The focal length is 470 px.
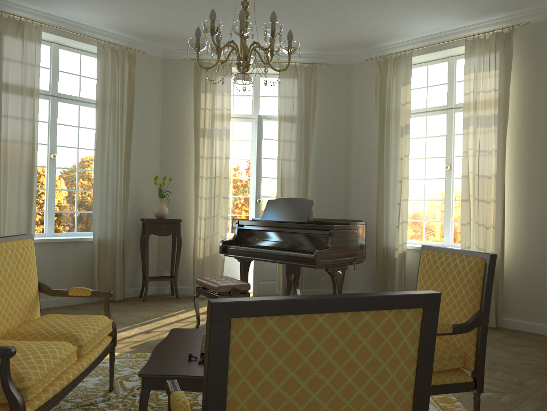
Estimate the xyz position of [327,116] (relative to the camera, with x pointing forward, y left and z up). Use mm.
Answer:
(7093, -804, 1332)

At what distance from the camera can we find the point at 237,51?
123 inches

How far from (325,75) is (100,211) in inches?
148

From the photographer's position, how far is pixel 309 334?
1229 millimetres

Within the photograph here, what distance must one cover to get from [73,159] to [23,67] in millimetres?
1373

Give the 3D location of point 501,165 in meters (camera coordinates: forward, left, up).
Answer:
(5.46, -2.62, 0.46)

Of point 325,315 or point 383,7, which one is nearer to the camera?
point 325,315

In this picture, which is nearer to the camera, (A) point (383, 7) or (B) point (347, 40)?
(A) point (383, 7)

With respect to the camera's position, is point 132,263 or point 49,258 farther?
point 132,263

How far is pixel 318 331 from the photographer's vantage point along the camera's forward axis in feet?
4.06

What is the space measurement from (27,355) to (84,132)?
4.81 m

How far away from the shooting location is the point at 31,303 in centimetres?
313

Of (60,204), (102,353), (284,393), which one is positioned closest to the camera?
(284,393)

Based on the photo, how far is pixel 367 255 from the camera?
6.82 m

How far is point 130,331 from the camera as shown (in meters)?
4.91

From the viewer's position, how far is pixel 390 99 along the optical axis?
21.2 feet

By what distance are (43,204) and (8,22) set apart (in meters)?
2.19

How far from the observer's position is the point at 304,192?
686 centimetres

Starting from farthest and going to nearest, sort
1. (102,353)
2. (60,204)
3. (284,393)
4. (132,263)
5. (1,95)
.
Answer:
1. (132,263)
2. (60,204)
3. (1,95)
4. (102,353)
5. (284,393)

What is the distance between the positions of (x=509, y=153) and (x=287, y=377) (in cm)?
519

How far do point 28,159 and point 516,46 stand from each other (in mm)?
5807

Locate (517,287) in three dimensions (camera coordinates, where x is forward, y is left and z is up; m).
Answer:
(5.43, -2.80, -0.94)

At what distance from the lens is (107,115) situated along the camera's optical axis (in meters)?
6.24
